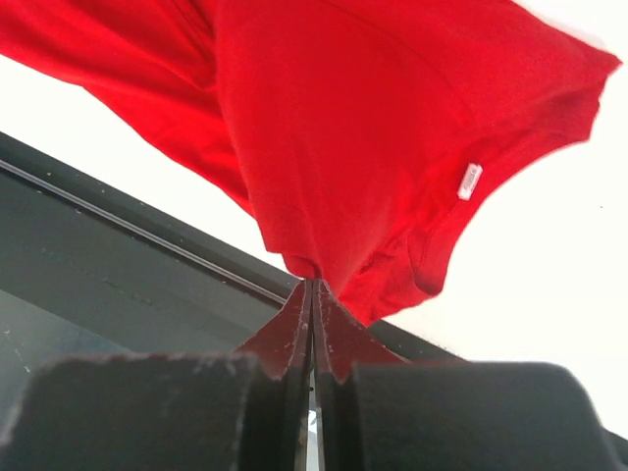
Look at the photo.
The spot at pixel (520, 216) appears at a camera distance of 0.314 m.
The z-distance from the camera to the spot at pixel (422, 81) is 0.259 m.
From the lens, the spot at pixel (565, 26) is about 0.260 m away.
